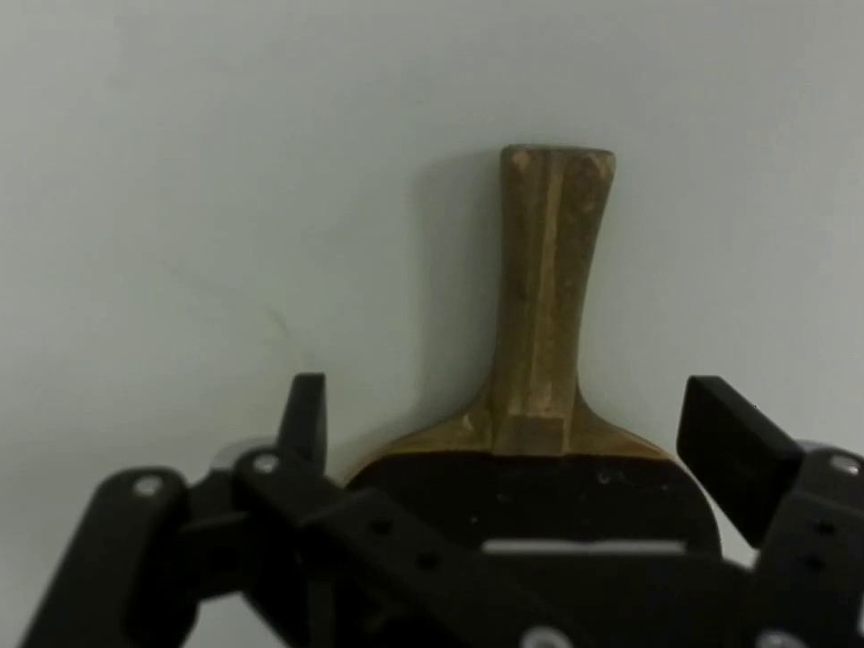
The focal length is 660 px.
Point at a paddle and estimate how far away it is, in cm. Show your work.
Position in the image: (544, 490)
Edges: (533, 538), (552, 146)
Apparent size = sqrt((552 - 533)^2 + (538 - 146)^2) = 392 px
Real size ≈ 12.1 cm
Distance from the camera = focal length * real size / apparent size = 660 * 12.1 / 392 = 20.4 cm
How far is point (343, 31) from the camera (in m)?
0.196
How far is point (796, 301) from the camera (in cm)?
22.4
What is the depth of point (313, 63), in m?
0.200
